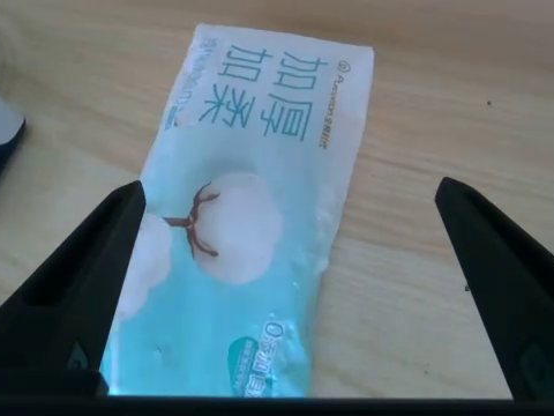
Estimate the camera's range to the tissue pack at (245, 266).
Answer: 15 centimeters
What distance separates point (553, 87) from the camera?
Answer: 27 centimeters
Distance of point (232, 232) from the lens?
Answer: 16 centimeters
